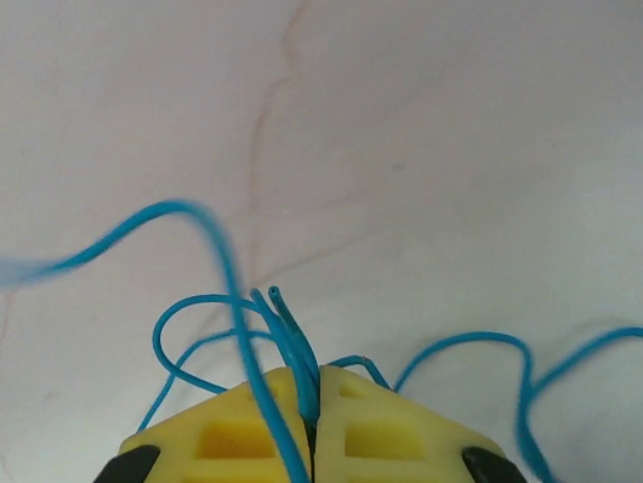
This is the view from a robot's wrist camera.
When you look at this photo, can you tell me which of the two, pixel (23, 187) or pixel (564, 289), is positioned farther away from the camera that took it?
pixel (23, 187)
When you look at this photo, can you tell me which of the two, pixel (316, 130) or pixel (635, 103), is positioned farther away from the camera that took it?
pixel (316, 130)
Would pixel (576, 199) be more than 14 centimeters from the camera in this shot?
no
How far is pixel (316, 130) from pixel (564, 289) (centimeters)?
approximately 7.3 centimeters
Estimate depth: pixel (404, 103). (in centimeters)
approximately 12.2 centimeters
